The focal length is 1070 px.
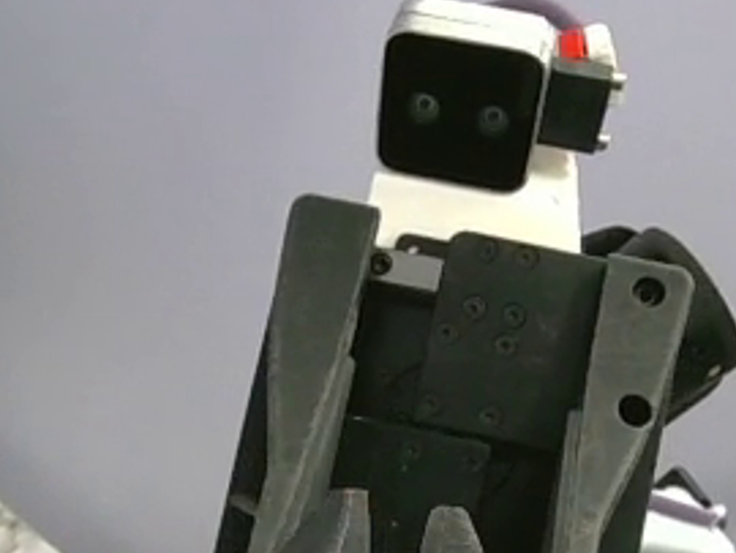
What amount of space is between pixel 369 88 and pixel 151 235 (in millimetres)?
202

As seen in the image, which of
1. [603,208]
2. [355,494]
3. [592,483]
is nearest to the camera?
[355,494]

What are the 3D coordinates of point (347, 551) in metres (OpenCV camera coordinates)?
(-0.002, 0.032, 0.122)

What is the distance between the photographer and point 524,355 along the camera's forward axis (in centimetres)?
25.0

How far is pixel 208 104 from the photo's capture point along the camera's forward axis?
0.813 metres

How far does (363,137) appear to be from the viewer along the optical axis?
810 mm

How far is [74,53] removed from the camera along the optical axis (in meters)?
0.813

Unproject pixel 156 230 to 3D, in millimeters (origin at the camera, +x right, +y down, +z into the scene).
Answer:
(-161, -34, 840)

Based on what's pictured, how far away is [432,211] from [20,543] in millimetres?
668

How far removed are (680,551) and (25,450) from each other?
593 millimetres

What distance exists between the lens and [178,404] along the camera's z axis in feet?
2.865

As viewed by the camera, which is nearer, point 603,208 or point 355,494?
point 355,494

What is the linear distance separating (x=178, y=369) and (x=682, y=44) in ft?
1.498

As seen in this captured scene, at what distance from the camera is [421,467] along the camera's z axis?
0.241m

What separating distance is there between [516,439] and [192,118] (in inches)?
24.36

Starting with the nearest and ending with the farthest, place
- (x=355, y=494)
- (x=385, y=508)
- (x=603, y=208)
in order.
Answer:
1. (x=355, y=494)
2. (x=385, y=508)
3. (x=603, y=208)

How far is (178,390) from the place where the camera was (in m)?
0.871

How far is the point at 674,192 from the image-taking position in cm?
79.3

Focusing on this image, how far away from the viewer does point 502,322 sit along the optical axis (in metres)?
0.255

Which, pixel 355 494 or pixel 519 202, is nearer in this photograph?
pixel 355 494

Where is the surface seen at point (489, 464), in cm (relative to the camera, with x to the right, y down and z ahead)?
(2.8, 4.3, 24.1)

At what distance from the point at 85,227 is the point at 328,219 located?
619 millimetres
